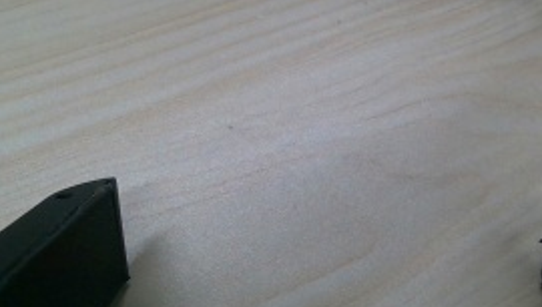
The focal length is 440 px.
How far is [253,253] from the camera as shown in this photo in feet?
0.332

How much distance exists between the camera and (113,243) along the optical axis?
0.084 metres

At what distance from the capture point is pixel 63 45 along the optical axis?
13.6cm

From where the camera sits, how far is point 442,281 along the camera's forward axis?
0.095m

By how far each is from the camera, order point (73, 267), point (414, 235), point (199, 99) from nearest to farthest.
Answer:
1. point (73, 267)
2. point (414, 235)
3. point (199, 99)

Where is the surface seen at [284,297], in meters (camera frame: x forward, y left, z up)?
(0.096, -0.003, -0.032)

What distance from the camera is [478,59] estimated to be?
12.5 centimetres

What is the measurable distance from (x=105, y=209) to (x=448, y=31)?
10.8 centimetres

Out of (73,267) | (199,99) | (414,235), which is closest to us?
(73,267)

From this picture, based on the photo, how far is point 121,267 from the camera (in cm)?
9.5

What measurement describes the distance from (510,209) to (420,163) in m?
0.024

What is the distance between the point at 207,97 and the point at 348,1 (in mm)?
55

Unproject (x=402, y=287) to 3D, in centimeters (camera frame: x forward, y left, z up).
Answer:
(9.5, -3.0, -3.0)

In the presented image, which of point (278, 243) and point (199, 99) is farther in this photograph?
point (199, 99)

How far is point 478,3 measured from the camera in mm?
135

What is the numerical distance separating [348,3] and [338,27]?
0.035ft

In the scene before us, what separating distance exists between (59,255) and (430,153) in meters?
0.087

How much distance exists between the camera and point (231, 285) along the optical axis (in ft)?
0.321

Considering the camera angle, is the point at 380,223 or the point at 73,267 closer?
the point at 73,267

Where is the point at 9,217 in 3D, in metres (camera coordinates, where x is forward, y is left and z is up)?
(0.109, 0.064, -0.016)

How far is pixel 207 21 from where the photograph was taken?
13.7cm

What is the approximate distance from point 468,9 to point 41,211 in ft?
0.423

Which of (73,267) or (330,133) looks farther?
(330,133)
